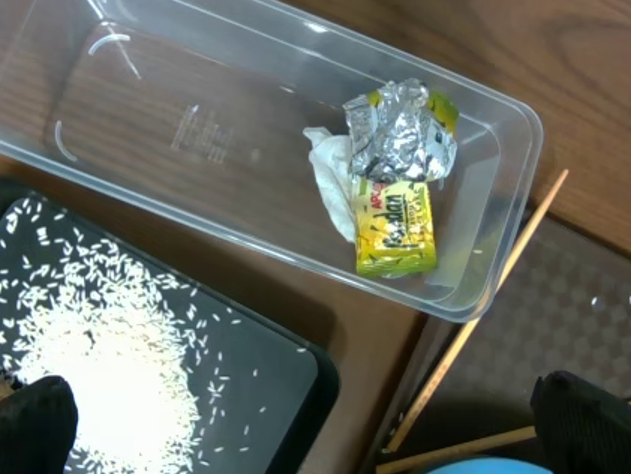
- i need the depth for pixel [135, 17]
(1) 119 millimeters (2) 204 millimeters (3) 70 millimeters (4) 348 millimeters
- 4
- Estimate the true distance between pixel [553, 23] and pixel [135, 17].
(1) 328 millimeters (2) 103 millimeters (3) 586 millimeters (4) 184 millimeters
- 1
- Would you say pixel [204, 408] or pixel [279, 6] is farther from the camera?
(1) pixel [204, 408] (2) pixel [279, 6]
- 1
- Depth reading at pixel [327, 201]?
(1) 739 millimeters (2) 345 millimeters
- 2
